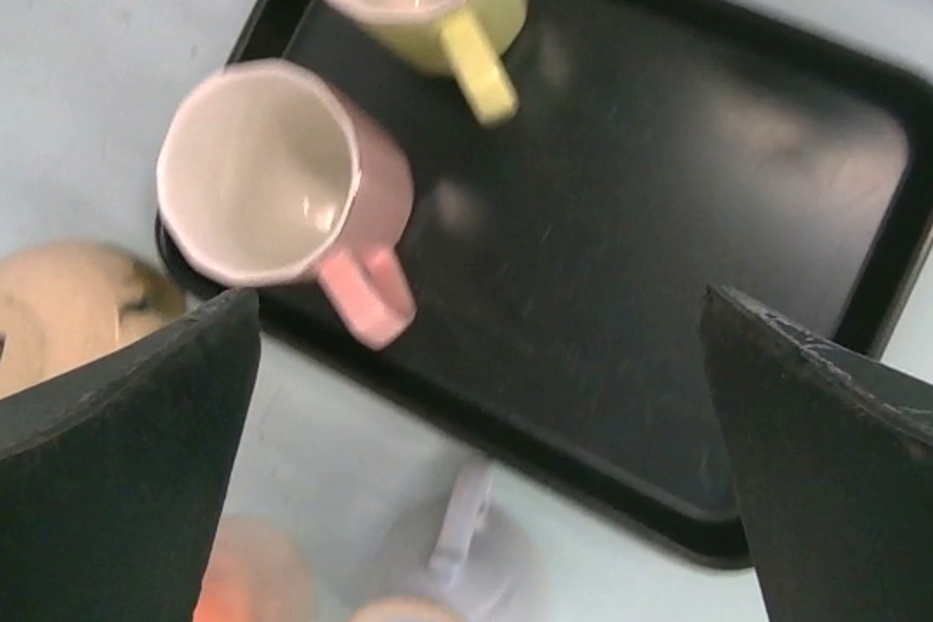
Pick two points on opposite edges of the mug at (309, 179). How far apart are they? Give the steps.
True span: about 7.6 cm
Opposite edges: (264, 285), (344, 97)
Span in pixels = sqrt((344 - 264)^2 + (285 - 97)^2) = 204 px
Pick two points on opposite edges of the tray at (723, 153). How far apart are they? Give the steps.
True span: about 33.9 cm
Opposite edges: (242, 36), (875, 352)
Span in pixels = sqrt((875 - 242)^2 + (352 - 36)^2) = 707 px
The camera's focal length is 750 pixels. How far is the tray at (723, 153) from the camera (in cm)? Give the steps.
Distance from the camera = focal length * true span / span in pixels = 750 * 33.9 / 707 = 36.0 cm
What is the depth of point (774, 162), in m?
0.357
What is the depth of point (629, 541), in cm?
35.0
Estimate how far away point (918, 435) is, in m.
0.076
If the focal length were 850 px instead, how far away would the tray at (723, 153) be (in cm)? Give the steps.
Distance from the camera = focal length * true span / span in pixels = 850 * 33.9 / 707 = 40.8 cm
